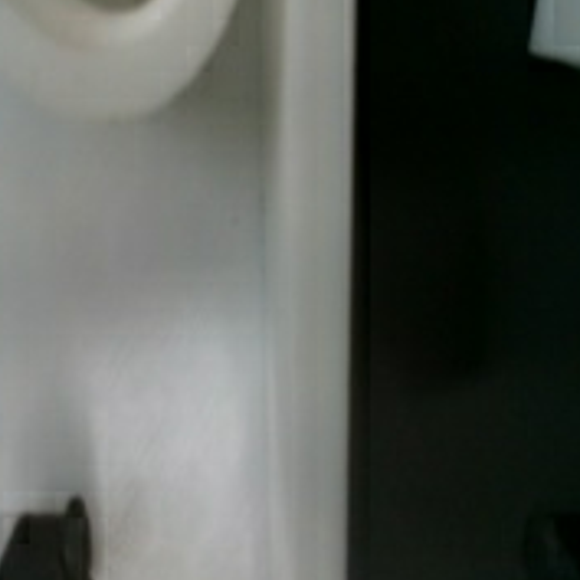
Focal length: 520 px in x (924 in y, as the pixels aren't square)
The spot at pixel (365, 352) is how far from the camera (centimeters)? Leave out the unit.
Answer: 9.7
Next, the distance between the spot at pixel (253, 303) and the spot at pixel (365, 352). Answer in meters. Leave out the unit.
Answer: 0.022
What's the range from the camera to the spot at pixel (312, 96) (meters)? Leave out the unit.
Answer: 0.076
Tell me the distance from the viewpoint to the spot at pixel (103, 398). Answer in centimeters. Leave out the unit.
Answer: 8.7
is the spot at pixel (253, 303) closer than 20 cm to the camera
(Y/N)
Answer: Y
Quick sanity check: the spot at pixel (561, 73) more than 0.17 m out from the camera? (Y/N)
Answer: N
